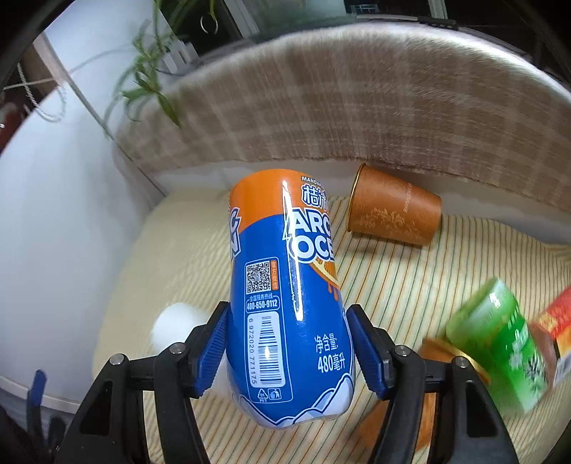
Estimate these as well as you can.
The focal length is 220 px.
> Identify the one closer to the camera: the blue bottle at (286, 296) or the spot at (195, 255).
The blue bottle at (286, 296).
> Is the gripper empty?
No, it is holding a bottle.
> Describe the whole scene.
A blue and orange bottle with a barcode on its label is between two black gripper fingers. Around it on a striped surface are a brown cylinder, a green object, a white rounded object and other colourful items. A checked fabric-like edge runs along the back, with a green plant at the upper left.
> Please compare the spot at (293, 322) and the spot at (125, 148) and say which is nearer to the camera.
The spot at (293, 322).
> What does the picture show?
A black gripper holds a blue and orange bottle above a striped surface with several other items on it.
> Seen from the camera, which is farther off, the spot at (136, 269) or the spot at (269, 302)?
The spot at (136, 269).
